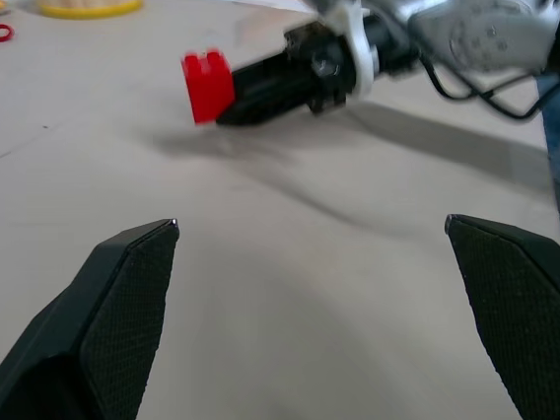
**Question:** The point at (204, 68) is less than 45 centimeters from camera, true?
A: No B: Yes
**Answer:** B

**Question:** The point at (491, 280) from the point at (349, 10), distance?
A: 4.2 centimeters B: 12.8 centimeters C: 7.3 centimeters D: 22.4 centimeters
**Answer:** D

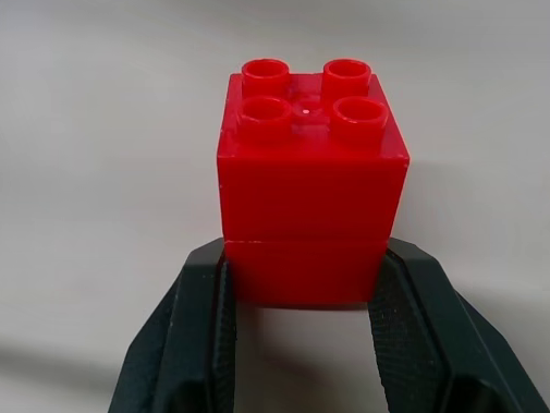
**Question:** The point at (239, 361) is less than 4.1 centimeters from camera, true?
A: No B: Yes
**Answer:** A

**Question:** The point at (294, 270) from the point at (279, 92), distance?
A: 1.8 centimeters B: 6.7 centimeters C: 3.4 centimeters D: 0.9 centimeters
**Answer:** C

